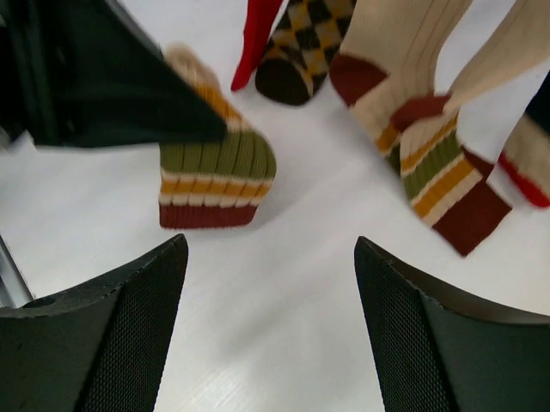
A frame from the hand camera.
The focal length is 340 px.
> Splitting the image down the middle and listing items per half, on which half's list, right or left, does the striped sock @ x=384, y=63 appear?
Right
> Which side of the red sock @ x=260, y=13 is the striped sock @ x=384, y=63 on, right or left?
Right
